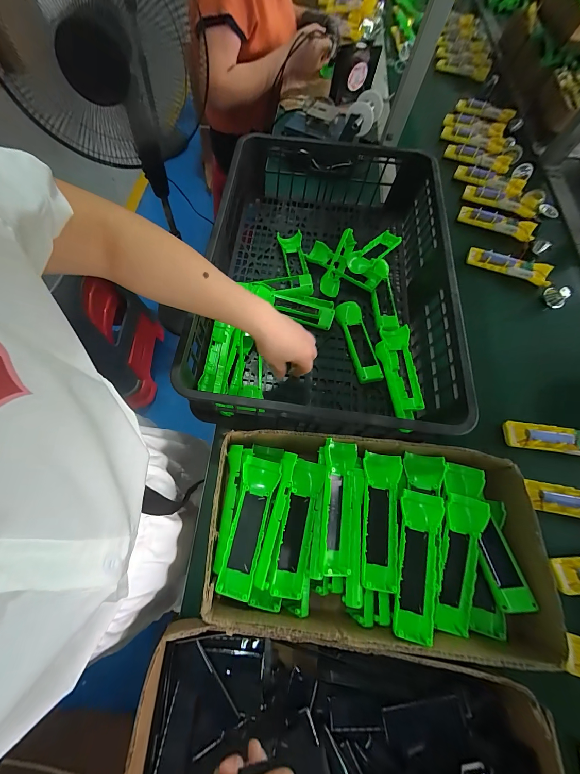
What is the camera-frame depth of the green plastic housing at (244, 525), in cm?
39.0
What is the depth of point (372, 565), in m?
0.39
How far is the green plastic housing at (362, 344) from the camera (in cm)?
56.5
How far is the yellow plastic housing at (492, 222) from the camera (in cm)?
72.2
